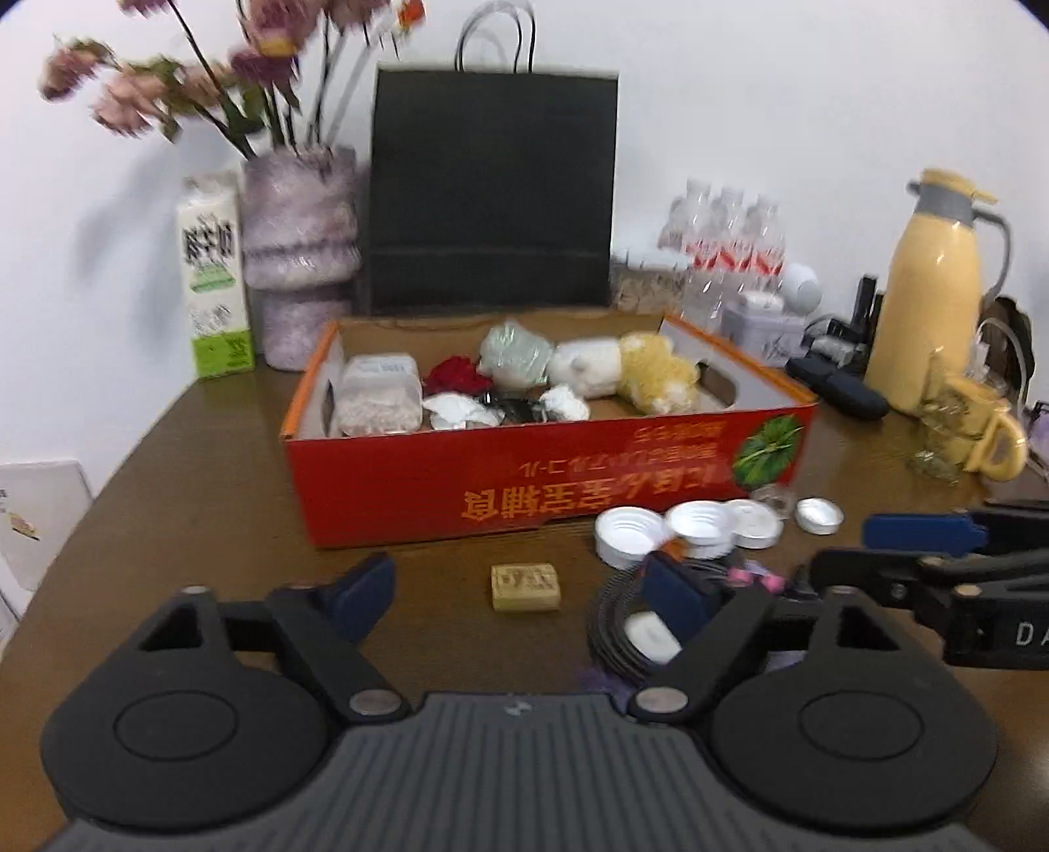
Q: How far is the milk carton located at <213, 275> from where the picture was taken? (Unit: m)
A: Its depth is about 0.437 meters.
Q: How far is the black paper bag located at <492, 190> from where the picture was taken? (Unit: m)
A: Its depth is about 0.449 meters.
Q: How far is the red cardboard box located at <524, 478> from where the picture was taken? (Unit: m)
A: Its depth is about 0.254 meters.
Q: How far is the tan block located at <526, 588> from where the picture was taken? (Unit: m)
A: Its depth is about 0.225 meters.
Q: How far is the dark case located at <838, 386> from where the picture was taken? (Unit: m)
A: Its depth is about 0.460 meters.
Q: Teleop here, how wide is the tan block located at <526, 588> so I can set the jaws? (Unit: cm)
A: Something like 3.4 centimeters.
